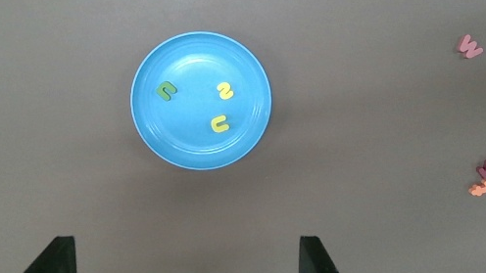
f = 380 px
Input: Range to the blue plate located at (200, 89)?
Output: About 549 millimeters.
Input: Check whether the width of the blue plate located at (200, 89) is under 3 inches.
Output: No.
